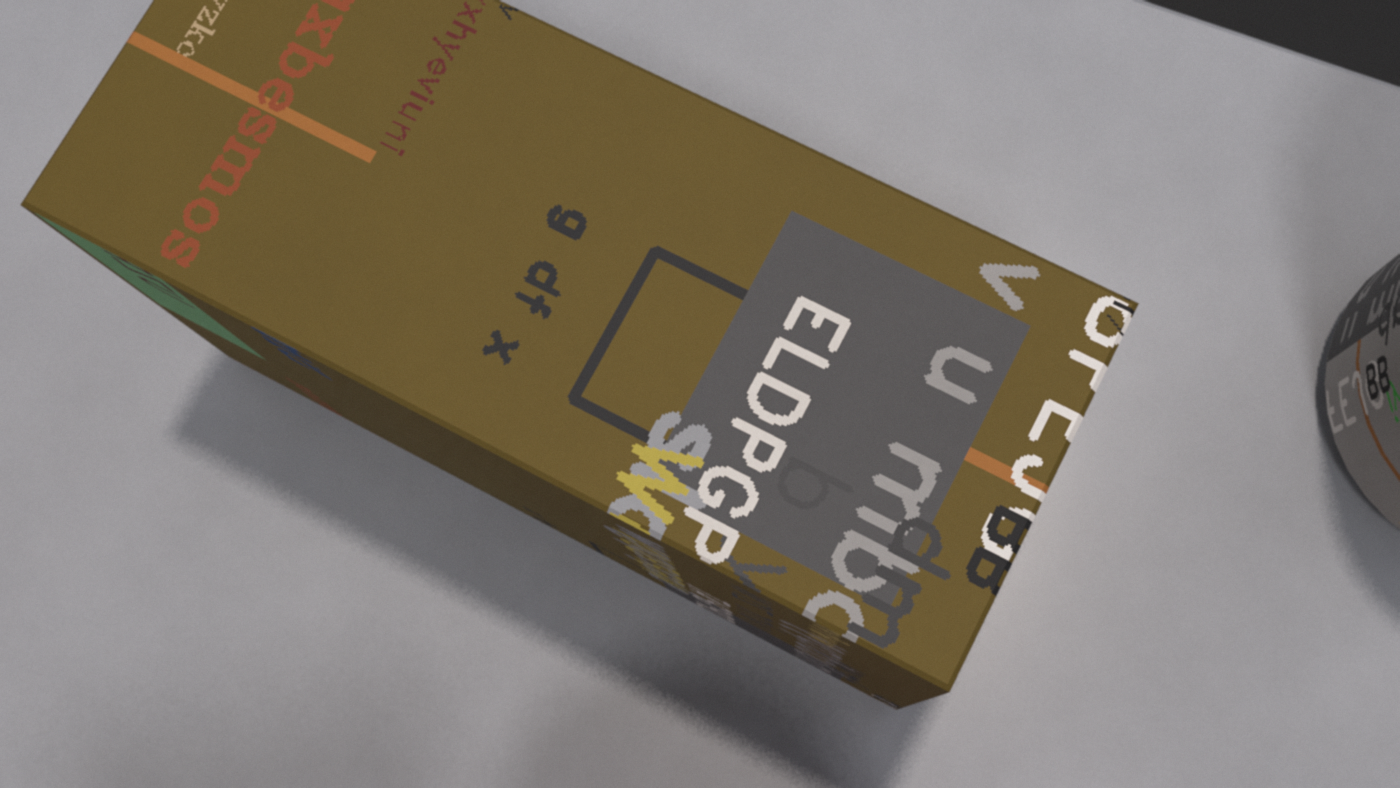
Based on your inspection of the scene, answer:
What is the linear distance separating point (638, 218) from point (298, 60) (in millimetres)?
59

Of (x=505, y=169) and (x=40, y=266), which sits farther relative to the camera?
(x=40, y=266)

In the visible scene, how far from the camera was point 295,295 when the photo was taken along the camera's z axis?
22.7 cm

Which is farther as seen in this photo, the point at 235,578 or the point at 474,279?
the point at 235,578

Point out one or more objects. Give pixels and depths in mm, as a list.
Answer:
- box (602,307): 225 mm

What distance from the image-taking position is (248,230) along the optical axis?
230 mm

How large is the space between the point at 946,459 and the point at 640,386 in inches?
1.78

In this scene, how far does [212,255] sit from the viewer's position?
0.230 metres

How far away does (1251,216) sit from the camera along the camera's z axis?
0.322 meters

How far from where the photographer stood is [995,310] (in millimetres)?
222

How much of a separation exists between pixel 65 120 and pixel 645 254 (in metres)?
0.179

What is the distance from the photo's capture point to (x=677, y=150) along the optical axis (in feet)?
0.755

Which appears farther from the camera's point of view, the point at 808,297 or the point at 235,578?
the point at 235,578

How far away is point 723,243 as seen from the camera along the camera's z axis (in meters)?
0.226

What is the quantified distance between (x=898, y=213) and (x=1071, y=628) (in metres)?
0.116

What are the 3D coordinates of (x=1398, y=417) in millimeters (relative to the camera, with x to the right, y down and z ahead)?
(126, 4, 275)

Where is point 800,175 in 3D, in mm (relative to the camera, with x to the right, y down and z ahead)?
(15, -33, 228)

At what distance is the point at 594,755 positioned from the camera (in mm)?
303
